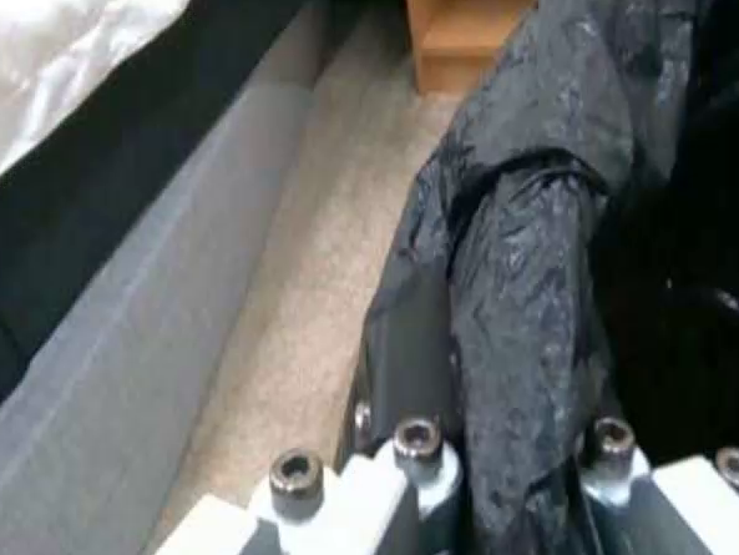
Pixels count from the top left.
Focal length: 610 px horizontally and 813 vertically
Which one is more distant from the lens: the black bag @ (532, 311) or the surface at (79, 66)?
the surface at (79, 66)
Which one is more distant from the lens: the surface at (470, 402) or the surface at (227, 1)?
the surface at (227, 1)
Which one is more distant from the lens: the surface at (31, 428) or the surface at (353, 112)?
the surface at (353, 112)
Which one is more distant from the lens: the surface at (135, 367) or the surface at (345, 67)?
the surface at (345, 67)
